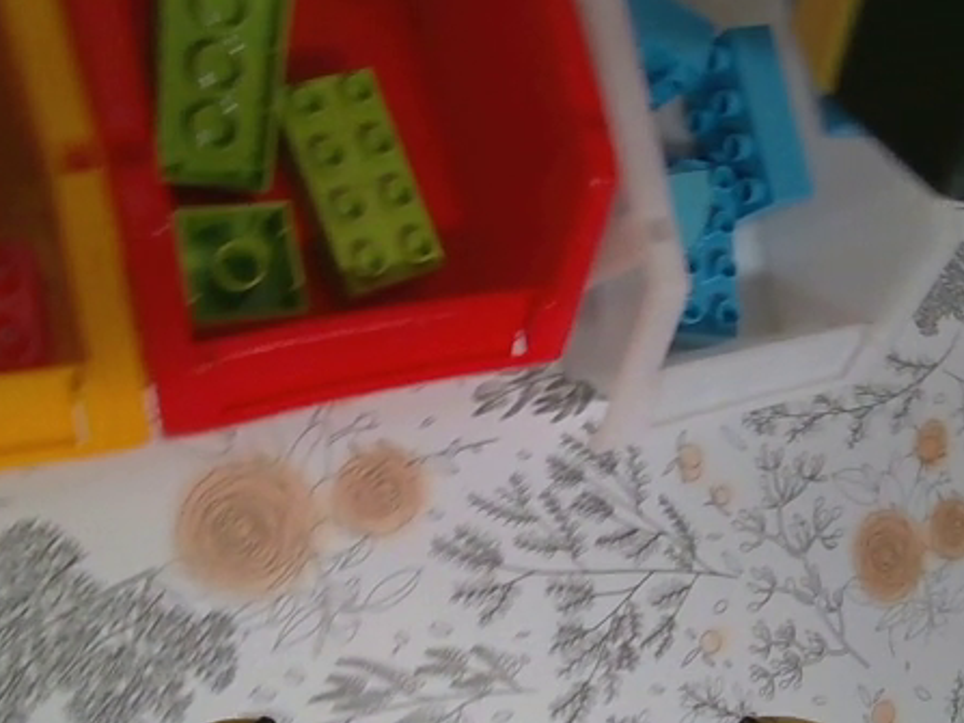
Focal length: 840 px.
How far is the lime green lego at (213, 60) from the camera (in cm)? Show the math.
Physical size ≈ 3.2 cm
Endpoints: (159, 59), (284, 62)
Size in the image = √((284 - 159)² + (62 - 59)²) = 125 px
Distance = focal length · physical size / size in the image = 840 · 3.2 / 125 = 21.5 cm
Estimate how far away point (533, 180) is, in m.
0.23
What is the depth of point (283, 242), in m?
0.23
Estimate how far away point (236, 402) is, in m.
0.22
